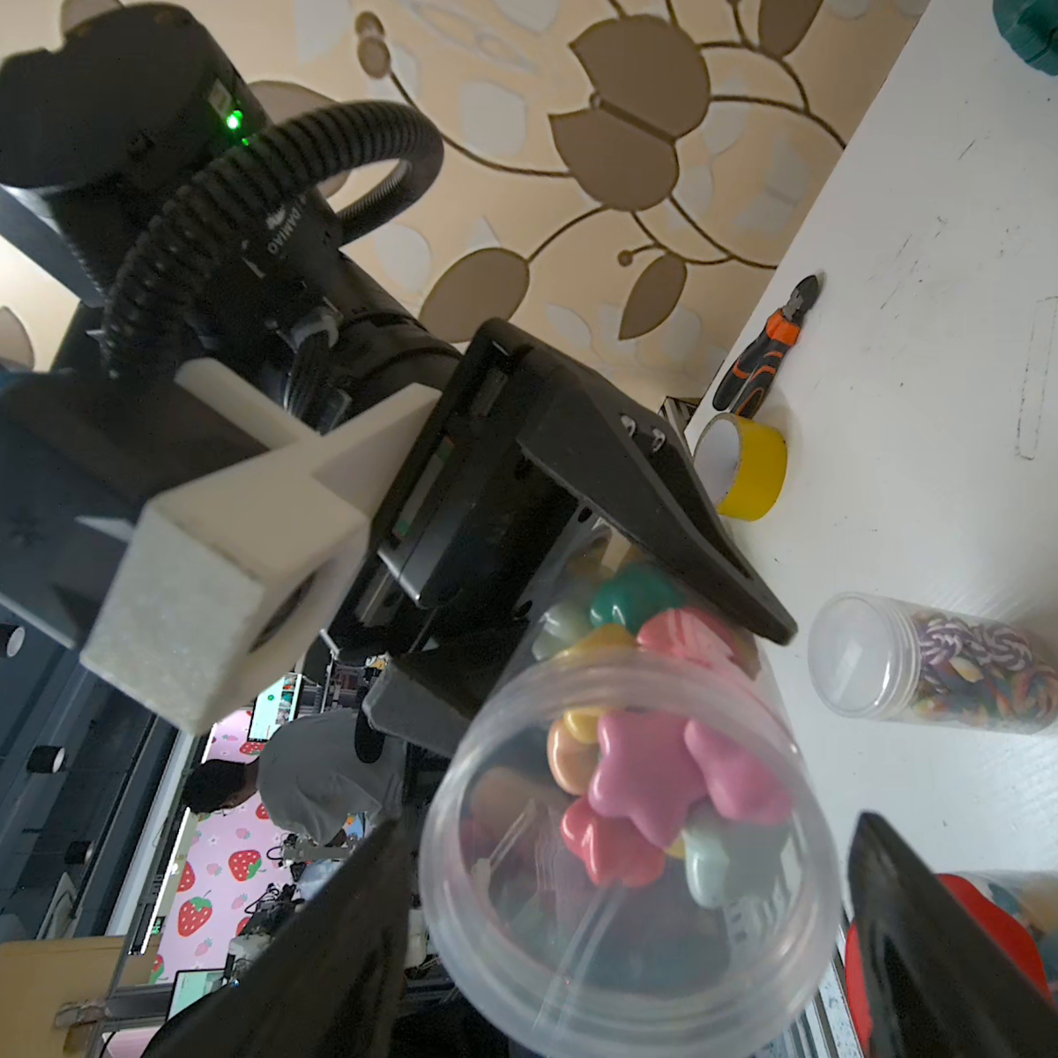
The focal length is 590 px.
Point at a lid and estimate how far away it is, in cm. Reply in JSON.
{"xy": [860, 651], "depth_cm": 26.7}
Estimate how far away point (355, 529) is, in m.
0.101
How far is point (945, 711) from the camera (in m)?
0.276
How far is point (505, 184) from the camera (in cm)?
59.2
